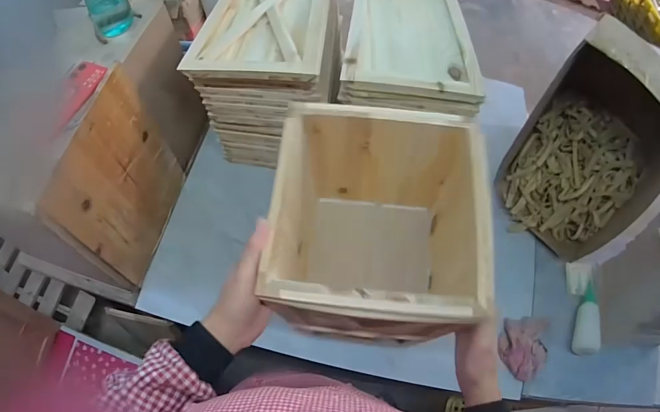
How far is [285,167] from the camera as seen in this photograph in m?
0.454

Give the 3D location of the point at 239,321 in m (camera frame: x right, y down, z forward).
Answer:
(-0.091, 0.120, 0.409)

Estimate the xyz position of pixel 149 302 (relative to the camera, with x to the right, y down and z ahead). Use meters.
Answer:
(-0.356, 0.195, 0.751)

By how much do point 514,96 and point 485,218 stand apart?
2.527 feet

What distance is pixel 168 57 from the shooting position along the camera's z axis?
0.760m

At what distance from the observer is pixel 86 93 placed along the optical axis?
55.0 centimetres

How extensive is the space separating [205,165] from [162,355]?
2.001 ft

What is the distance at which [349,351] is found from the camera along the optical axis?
722mm

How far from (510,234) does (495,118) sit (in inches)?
13.41

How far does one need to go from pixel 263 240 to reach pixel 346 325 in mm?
192

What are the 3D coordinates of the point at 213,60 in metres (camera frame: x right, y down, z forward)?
(-0.191, -0.250, 0.653)

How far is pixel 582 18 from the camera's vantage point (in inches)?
50.93

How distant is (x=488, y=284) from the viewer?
0.393m

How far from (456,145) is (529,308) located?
444mm

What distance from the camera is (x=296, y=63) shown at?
0.638 m

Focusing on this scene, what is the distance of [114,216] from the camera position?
0.661 m

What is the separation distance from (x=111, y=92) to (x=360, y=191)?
0.430 meters

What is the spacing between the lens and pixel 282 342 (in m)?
0.696
